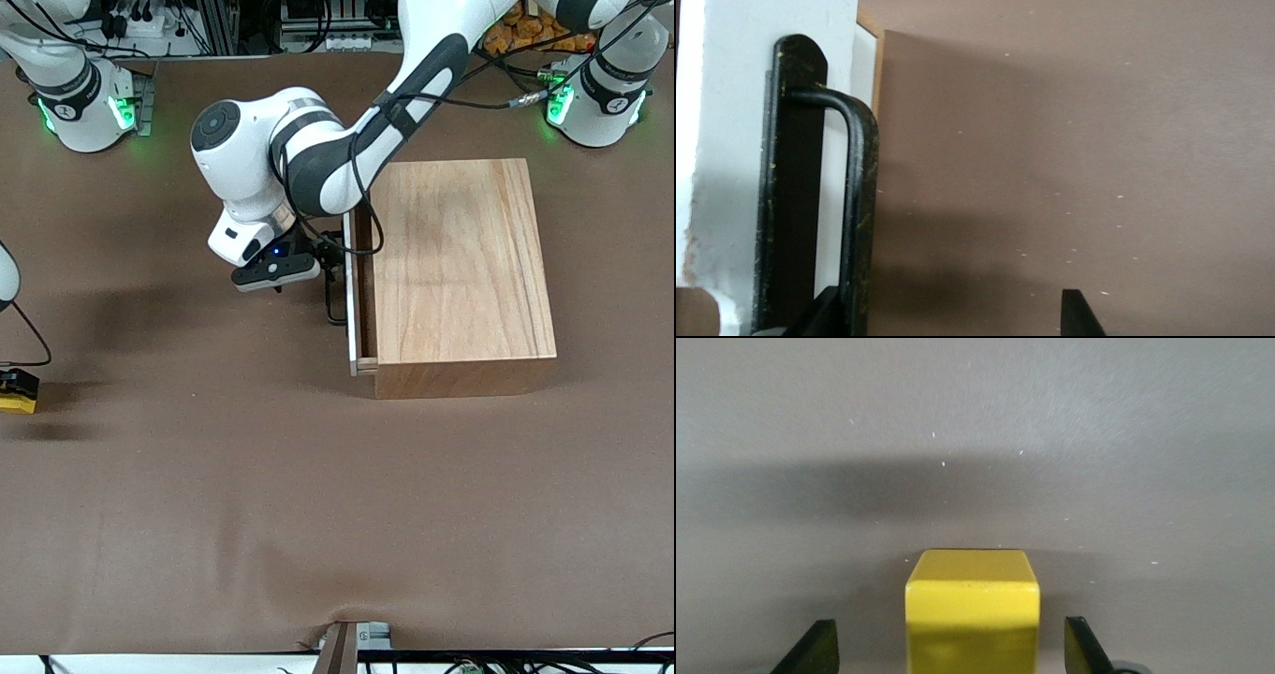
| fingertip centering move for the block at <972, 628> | Right: 0.9 cm, up: 0.7 cm. |
